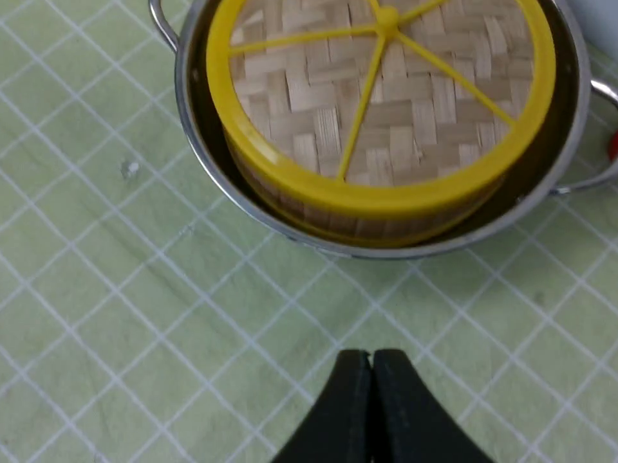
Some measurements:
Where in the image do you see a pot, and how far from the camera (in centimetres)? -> (211, 148), 37.1 cm
